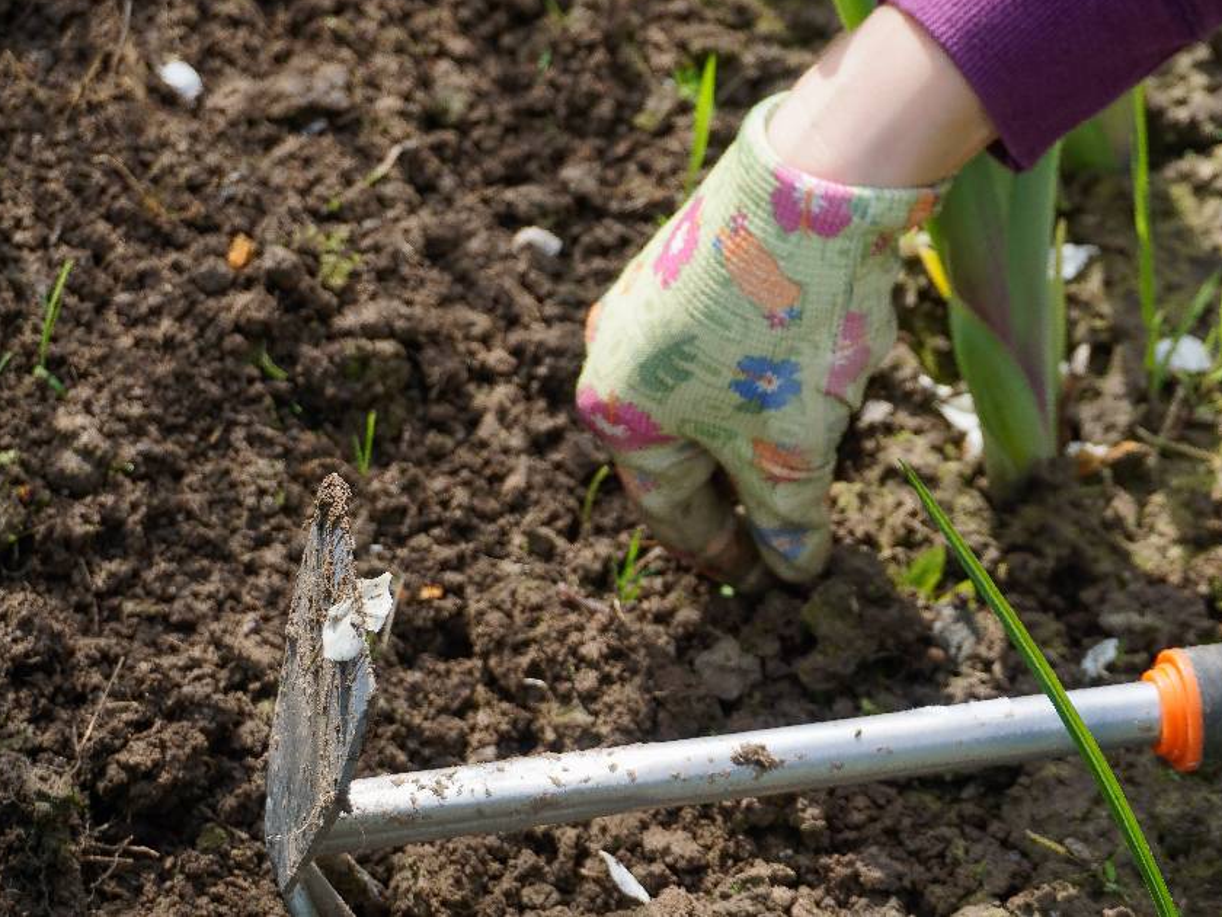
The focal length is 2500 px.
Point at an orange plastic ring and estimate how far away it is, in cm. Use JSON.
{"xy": [1179, 709], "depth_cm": 71.7}
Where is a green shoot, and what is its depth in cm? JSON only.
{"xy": [1055, 697], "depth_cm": 65.3}
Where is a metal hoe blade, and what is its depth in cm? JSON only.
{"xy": [316, 709], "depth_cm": 66.6}
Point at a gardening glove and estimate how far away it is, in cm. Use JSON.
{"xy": [745, 354], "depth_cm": 74.4}
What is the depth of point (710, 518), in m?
0.81
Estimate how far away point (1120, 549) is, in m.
0.84
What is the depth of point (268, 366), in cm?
82.4
